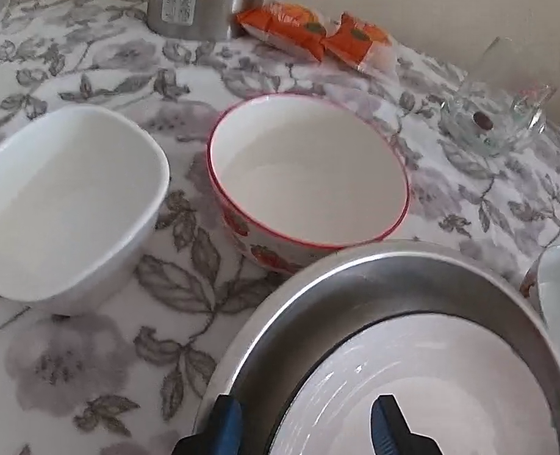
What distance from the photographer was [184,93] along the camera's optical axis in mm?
300

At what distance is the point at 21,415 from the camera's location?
148 mm

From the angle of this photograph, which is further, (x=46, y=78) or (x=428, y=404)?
(x=46, y=78)

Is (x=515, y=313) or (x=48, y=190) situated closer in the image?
(x=515, y=313)

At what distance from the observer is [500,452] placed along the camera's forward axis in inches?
5.94

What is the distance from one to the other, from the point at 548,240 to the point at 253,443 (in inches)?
13.94

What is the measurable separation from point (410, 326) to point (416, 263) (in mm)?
36

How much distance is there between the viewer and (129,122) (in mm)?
189

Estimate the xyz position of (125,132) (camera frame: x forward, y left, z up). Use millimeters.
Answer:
(189, 83, 55)

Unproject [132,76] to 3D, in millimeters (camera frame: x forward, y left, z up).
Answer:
(304, 133, 143)

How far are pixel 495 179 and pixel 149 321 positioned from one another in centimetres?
34.2

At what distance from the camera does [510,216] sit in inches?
12.55

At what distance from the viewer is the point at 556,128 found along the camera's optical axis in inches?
19.60

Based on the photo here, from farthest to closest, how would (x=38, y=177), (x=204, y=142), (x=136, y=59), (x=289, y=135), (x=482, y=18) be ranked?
(x=482, y=18) > (x=136, y=59) > (x=204, y=142) > (x=289, y=135) > (x=38, y=177)

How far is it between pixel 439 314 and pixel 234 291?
0.115 metres

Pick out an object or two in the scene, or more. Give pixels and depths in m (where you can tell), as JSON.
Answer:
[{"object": "steel pan", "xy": [427, 272], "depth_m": 0.182}, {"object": "red-rimmed bowl", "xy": [311, 177], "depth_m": 0.272}, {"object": "white bowl", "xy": [61, 214], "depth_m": 0.217}, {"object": "glass mug", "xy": [494, 104]}, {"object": "white plate", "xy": [457, 440], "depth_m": 0.151}]

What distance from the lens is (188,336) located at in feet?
0.640

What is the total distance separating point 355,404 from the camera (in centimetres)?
14.9
